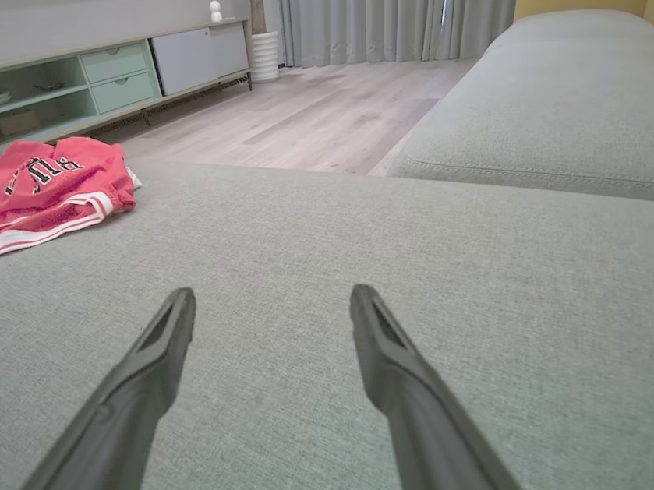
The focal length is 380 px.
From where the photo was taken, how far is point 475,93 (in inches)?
30.57

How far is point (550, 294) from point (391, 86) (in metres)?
2.670

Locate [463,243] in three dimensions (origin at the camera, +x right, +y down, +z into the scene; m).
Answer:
(0.093, -0.001, 0.283)

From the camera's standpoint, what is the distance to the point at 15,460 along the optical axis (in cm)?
16.2

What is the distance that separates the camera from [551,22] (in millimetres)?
1746

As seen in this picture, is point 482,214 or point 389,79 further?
point 389,79

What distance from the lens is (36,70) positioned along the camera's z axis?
1.827 m

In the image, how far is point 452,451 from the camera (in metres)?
0.062

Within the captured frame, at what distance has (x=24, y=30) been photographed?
1792 mm

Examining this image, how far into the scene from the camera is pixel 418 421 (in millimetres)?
70

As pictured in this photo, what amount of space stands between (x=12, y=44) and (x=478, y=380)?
99.79 inches

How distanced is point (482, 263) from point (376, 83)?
9.160 ft

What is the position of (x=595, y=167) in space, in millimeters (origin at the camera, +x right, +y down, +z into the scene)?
(314, -91, 503)

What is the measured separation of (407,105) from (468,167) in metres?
1.825

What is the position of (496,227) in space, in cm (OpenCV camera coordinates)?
(12.1, -1.2, 30.1)

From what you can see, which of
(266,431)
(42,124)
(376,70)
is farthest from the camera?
(376,70)

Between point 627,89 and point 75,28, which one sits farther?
point 75,28

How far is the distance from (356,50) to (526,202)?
3.744m

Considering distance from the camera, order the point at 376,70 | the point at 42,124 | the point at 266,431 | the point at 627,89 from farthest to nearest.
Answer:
the point at 376,70 > the point at 42,124 > the point at 627,89 > the point at 266,431

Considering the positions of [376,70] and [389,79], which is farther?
[376,70]

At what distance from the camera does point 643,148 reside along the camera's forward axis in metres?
0.507

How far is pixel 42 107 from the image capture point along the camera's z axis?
6.093 ft

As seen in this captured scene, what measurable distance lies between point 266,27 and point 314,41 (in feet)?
2.003
